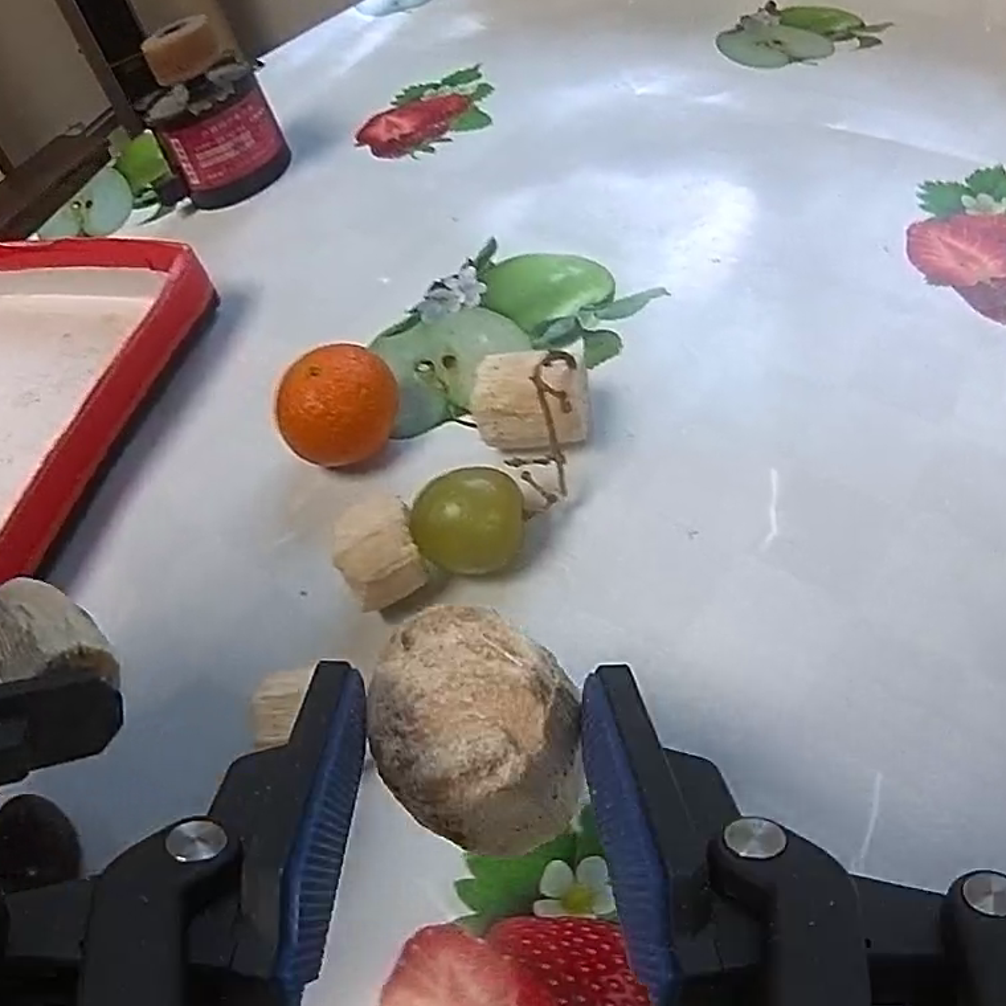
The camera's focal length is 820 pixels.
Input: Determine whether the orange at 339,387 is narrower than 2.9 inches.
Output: yes
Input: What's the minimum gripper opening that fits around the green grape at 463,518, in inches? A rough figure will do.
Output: 1
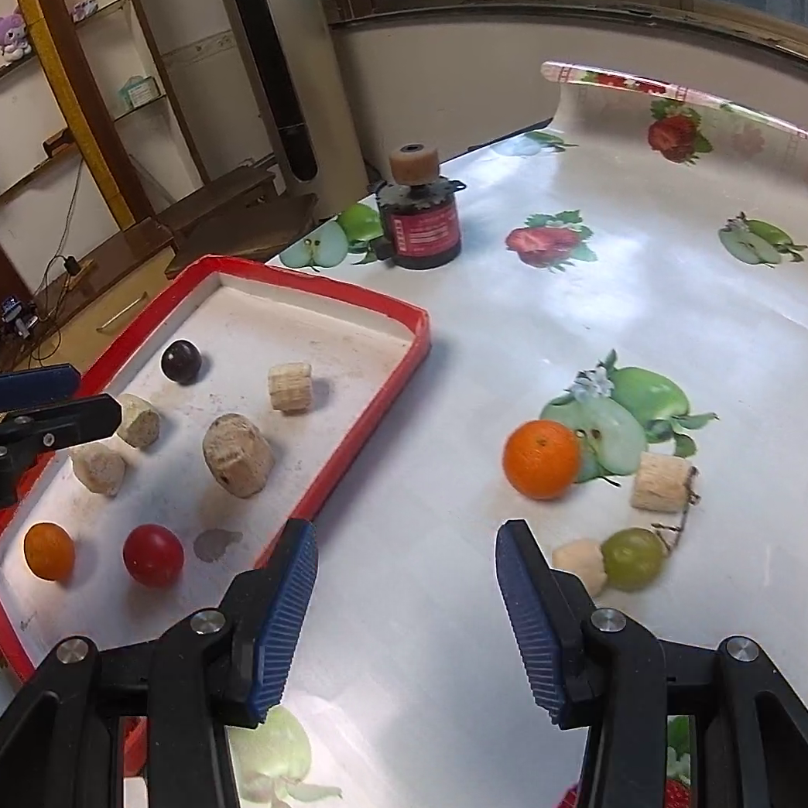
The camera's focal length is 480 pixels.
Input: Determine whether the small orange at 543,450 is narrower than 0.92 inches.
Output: no
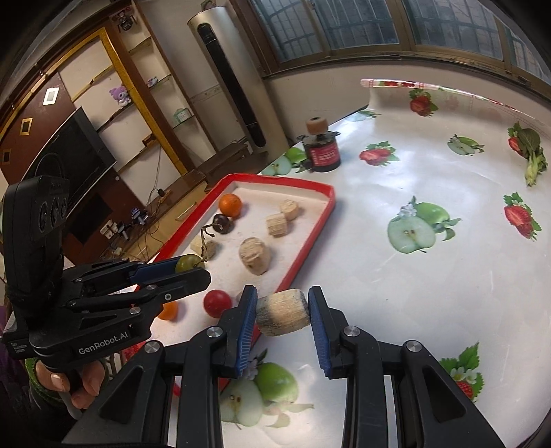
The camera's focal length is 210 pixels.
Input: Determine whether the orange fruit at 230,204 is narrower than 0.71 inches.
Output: no
